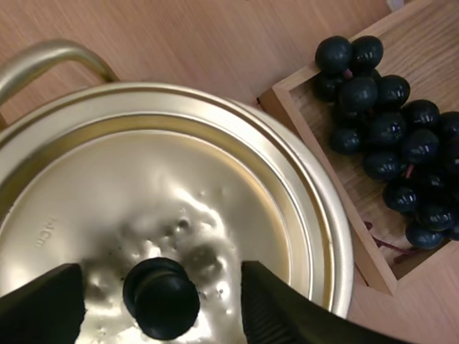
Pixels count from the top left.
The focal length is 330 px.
For the black knob, the width is 0.9 in.
Checking the black knob against the lid, the one with less depth is the black knob.
